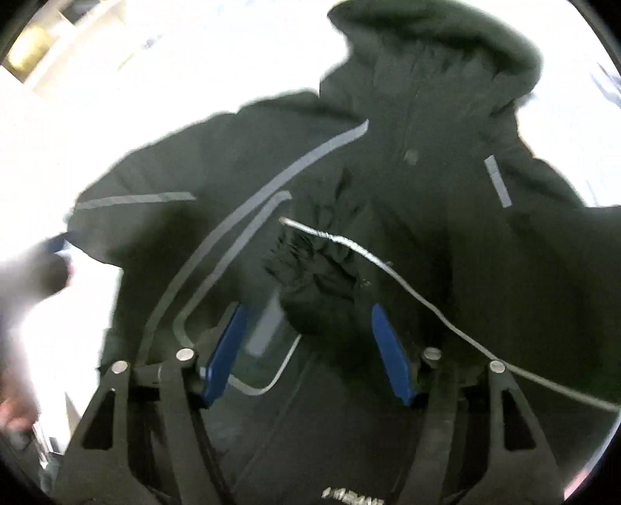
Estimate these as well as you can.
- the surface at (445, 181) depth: 198 mm
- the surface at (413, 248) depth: 193 mm
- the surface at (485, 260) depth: 168 mm
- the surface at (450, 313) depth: 169 mm
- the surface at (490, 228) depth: 174 mm
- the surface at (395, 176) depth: 214 mm
